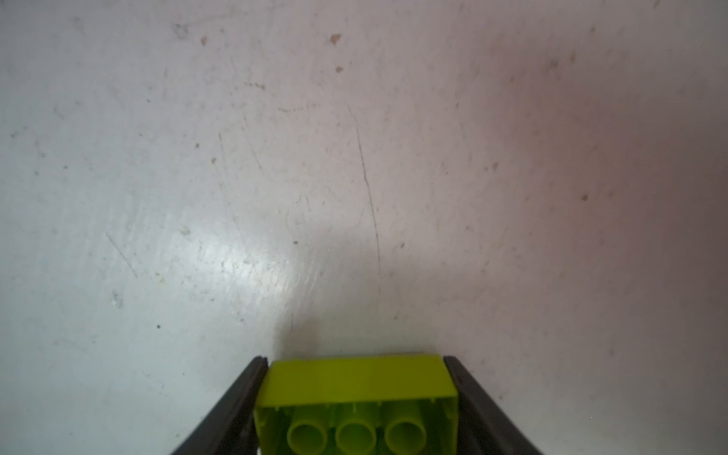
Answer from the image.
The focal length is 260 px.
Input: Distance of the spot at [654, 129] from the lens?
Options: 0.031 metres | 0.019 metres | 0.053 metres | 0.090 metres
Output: 0.090 metres
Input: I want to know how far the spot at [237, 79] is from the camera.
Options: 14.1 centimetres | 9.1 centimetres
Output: 9.1 centimetres
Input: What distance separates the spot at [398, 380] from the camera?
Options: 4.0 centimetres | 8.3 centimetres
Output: 8.3 centimetres
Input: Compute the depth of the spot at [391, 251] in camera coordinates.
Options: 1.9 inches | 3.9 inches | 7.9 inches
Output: 3.9 inches
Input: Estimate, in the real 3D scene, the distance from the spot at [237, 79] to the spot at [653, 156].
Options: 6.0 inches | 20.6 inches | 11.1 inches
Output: 6.0 inches
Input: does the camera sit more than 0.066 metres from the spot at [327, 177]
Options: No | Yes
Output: Yes
